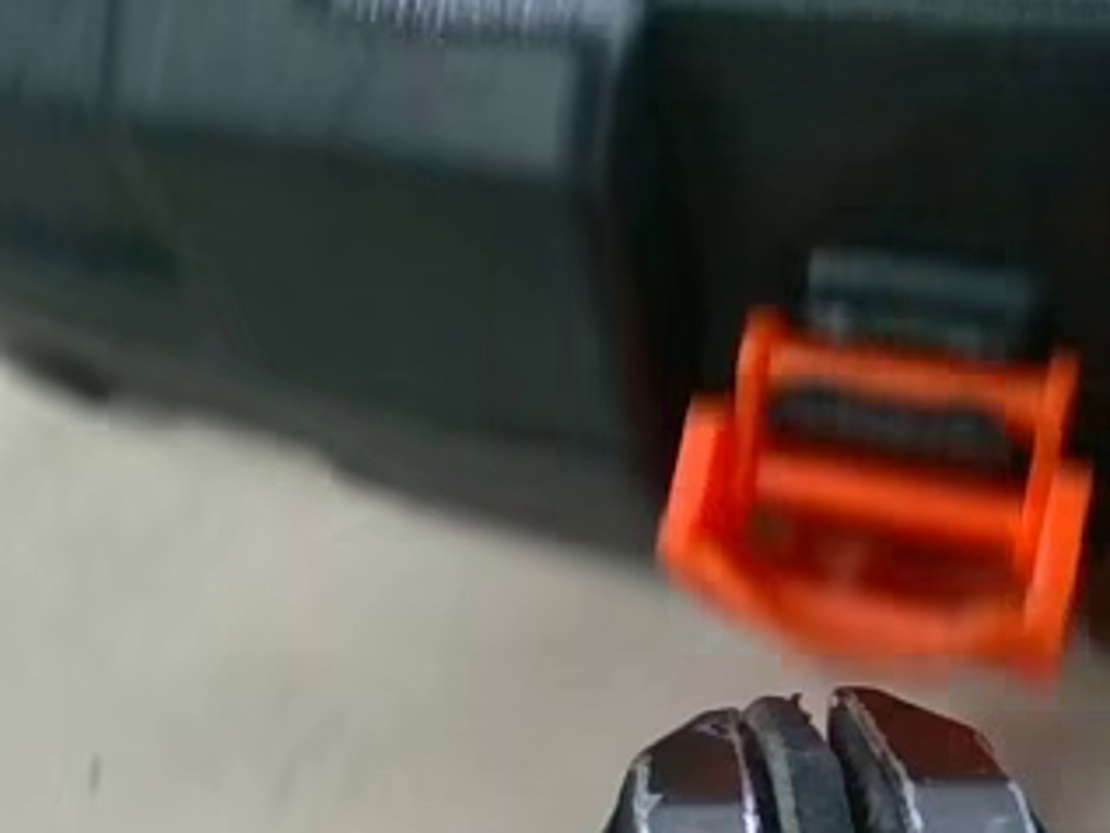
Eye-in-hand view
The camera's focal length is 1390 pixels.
Is the breadth of the orange latch smaller than 1 cm? Format: JSON
=> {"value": false}
distance camera the orange latch
Use cm. Format: JSON
=> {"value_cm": 9.3}
